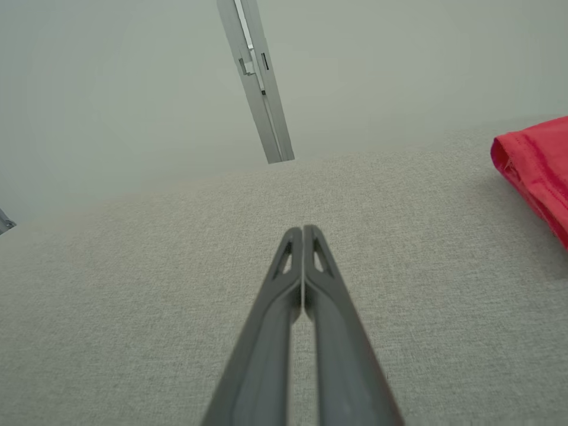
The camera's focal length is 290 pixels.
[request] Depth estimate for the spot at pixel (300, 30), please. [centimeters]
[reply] 61.0 cm
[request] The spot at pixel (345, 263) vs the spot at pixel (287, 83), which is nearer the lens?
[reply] The spot at pixel (345, 263)
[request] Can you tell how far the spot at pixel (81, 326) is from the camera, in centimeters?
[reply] 26.4 cm
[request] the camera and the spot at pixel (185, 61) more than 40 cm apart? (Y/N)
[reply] Y
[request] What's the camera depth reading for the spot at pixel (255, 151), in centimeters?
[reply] 77.9 cm
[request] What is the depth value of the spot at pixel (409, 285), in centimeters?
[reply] 21.1 cm
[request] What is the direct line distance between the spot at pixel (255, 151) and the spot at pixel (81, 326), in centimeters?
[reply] 58.9 cm
